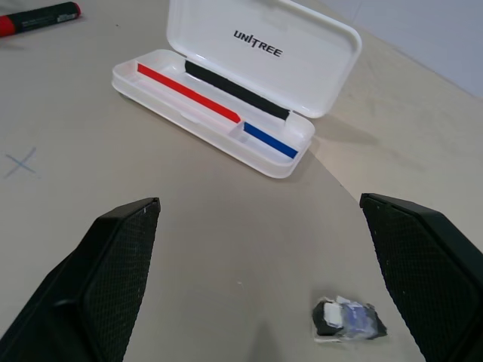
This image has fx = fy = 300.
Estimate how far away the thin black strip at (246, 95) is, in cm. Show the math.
Real size ~ 13.6 cm
Opposite edges: (185, 65), (287, 116)
Apparent size = sqrt((287 - 185)**2 + (116 - 65)**2) = 114 px
Depth = focal length * real size / apparent size = 300 * 13.6 / 114 = 35.8 cm
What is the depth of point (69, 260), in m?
0.063
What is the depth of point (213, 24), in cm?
32.4
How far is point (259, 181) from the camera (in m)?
0.264
